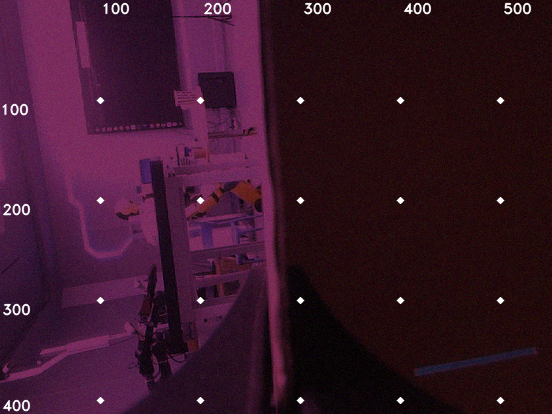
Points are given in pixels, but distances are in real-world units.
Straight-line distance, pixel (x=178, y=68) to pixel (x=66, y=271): 10 feet.
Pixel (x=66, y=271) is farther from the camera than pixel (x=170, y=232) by 13 feet.
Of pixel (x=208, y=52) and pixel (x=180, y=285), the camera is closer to pixel (x=180, y=285).
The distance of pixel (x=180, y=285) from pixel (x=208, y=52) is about 15 feet.
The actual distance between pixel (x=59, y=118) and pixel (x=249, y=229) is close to 9 feet.
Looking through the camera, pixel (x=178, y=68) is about 18 feet away.
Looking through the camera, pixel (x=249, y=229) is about 18 feet away.
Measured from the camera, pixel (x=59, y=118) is 18 feet away.
